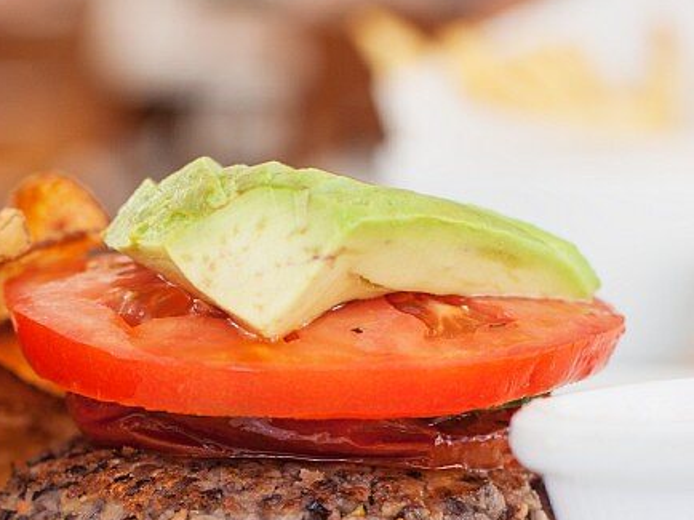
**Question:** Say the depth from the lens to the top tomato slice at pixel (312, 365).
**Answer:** Close to 40.4 cm.

